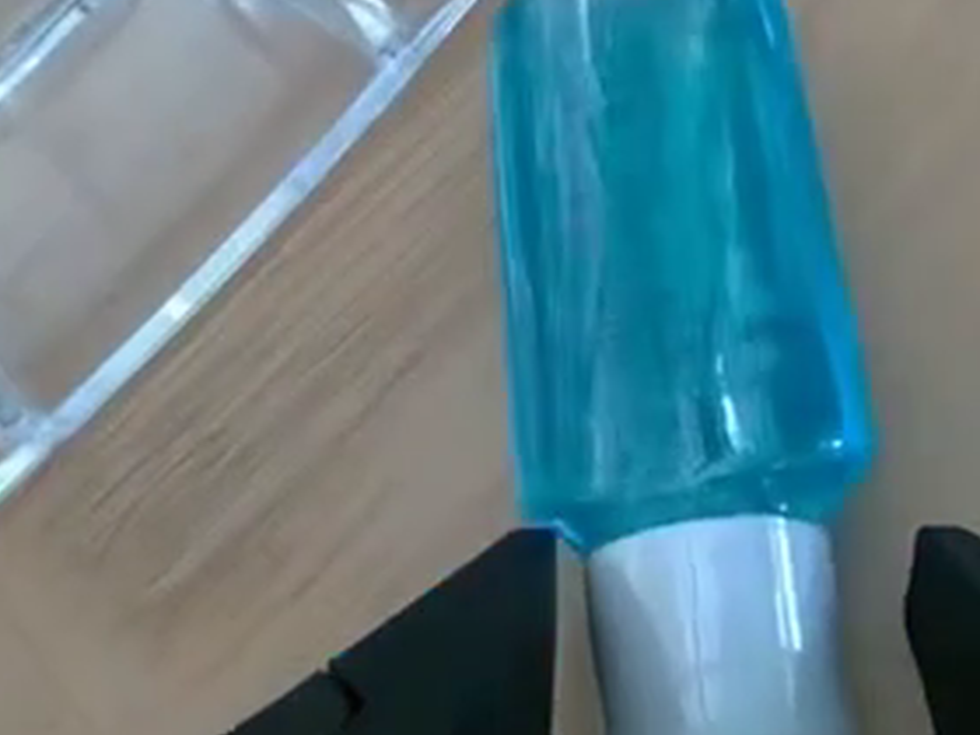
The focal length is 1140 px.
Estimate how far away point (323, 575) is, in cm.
11.5
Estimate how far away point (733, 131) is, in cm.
10.2
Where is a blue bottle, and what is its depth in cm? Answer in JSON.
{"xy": [694, 439], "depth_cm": 9.3}
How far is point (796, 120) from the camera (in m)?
0.11
